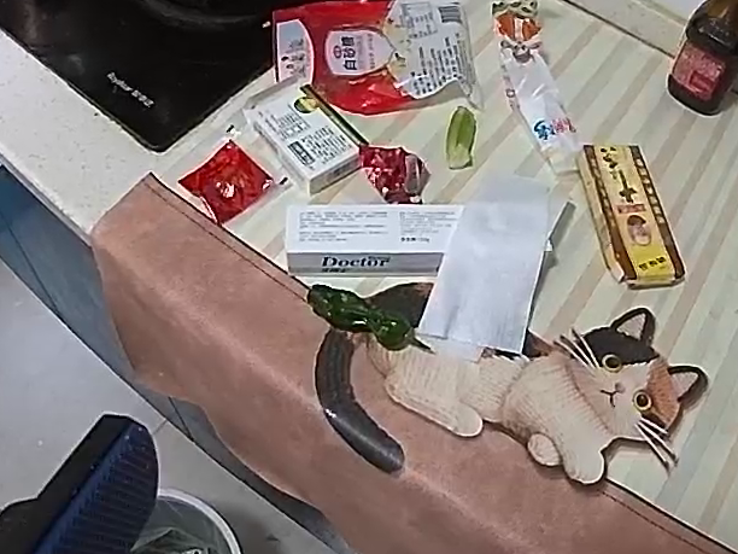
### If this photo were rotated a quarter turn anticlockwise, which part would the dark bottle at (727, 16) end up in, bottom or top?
top

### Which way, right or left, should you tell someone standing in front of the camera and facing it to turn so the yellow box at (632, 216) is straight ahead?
left

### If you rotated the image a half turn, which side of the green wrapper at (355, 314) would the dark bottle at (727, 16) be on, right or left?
left

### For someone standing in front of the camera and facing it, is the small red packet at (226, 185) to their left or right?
right

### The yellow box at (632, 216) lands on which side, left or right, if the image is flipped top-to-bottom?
right

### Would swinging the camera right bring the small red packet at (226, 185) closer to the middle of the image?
no

